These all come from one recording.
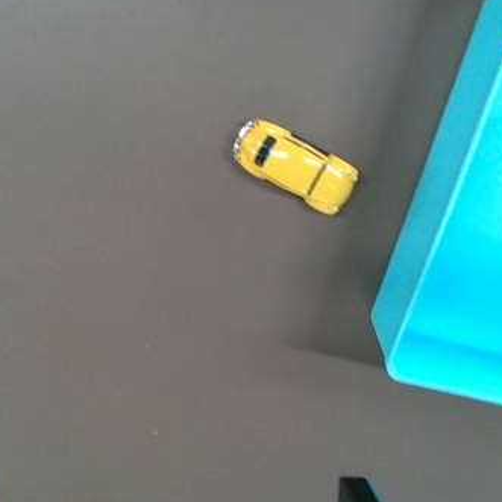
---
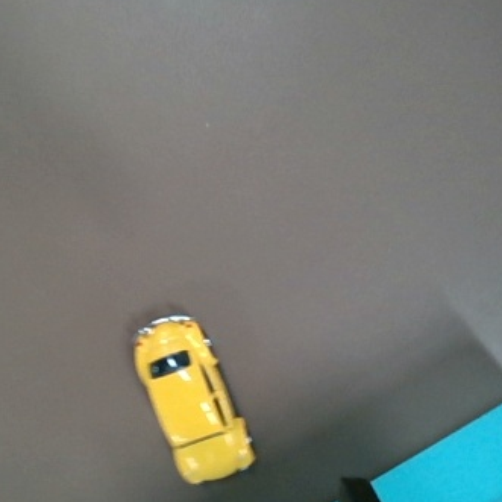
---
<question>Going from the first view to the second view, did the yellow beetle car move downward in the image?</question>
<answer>Yes</answer>
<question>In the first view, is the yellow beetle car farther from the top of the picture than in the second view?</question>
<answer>No</answer>
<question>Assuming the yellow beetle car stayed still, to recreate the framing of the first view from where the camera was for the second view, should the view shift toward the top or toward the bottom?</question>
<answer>Toward the bottom</answer>
